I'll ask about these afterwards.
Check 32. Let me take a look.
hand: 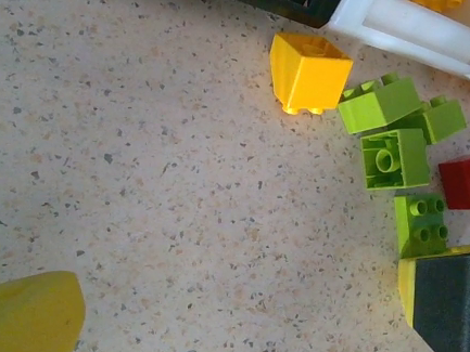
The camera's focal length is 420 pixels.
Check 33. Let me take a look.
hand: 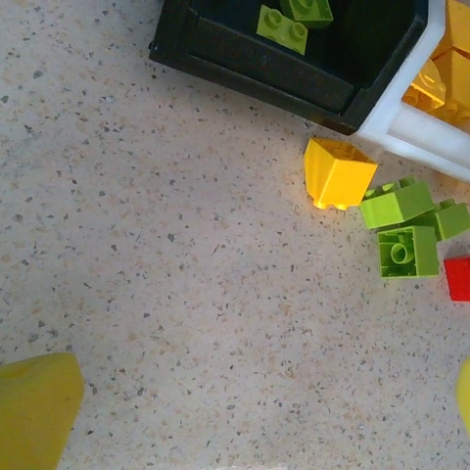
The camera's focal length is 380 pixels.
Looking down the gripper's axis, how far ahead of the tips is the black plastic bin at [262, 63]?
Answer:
About 13.7cm.
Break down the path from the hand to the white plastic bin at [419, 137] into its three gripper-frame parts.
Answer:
Right: 9.3cm, up: 2.0cm and forward: 17.0cm.
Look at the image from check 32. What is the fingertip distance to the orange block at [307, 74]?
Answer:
About 13.2cm.
